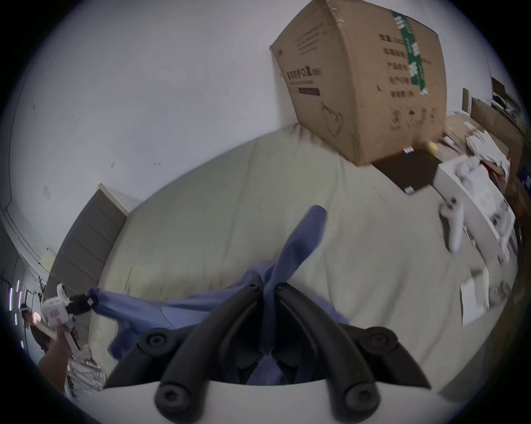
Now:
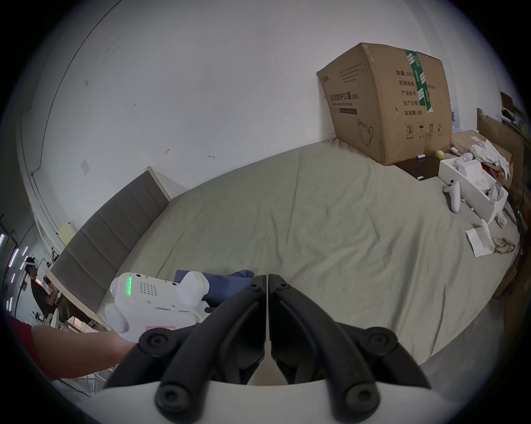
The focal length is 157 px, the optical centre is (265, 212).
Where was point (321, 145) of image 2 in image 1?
[279, 134]
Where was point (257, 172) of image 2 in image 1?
[202, 180]
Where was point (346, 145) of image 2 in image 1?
[309, 134]
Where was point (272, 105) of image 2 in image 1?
[216, 93]
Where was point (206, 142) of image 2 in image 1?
[149, 148]
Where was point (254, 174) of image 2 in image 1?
[199, 182]
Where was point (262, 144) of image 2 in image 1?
[210, 141]
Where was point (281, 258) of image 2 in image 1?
hidden
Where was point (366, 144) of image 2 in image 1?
[333, 135]
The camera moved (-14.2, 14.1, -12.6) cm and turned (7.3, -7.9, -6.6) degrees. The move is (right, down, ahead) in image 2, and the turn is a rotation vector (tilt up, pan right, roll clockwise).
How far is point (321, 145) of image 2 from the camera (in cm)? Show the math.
In image 1: (279, 134)
Lens distortion: too large to triangulate
Depth by eye: about 92.4 cm
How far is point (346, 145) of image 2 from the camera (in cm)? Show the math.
In image 1: (309, 134)
Lens distortion: too large to triangulate
Depth by eye: about 78.9 cm
